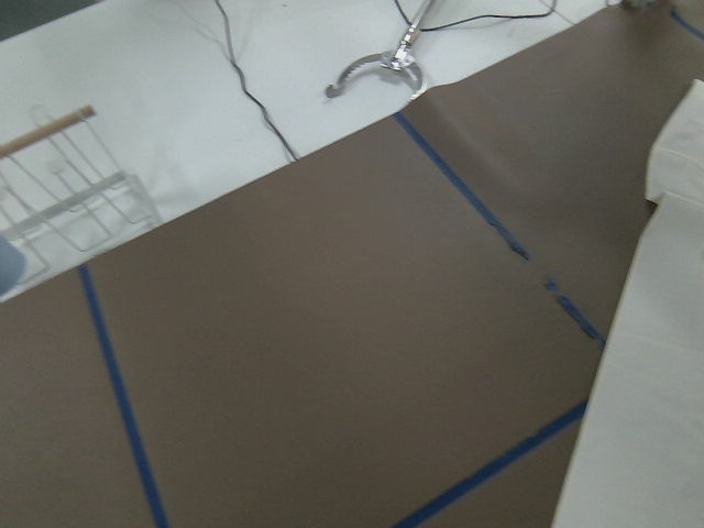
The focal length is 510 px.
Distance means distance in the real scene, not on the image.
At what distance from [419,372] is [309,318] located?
0.340ft

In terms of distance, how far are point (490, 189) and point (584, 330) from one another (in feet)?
0.51

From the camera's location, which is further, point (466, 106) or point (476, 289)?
point (466, 106)

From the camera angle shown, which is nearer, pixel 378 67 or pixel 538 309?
pixel 538 309

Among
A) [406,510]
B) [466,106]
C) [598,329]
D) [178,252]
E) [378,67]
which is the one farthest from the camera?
[378,67]

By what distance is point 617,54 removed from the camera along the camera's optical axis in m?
0.57

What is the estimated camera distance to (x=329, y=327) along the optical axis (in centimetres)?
43.6

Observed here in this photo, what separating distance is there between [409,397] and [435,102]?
1.059 feet

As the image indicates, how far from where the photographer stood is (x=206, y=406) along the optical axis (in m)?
0.41

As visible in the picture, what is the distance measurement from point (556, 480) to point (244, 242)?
0.32m

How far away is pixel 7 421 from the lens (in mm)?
414

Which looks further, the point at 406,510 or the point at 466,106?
the point at 466,106

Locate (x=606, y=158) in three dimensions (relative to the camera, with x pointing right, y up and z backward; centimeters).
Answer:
(25.1, 10.7, -50.5)

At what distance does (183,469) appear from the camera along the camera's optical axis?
0.39 meters

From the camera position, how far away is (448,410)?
0.40 meters

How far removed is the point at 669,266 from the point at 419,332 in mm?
224

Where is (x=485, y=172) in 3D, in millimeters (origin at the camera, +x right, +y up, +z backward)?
(131, 93, -502)

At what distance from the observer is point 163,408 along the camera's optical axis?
1.345 feet

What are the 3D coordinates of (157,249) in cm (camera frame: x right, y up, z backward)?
(-18.3, 1.7, -48.1)

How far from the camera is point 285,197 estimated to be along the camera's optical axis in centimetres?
50.2

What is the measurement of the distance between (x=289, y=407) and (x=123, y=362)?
0.483 feet

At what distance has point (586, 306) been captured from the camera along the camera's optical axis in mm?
434

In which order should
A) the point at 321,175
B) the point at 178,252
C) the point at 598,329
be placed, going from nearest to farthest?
1. the point at 598,329
2. the point at 178,252
3. the point at 321,175
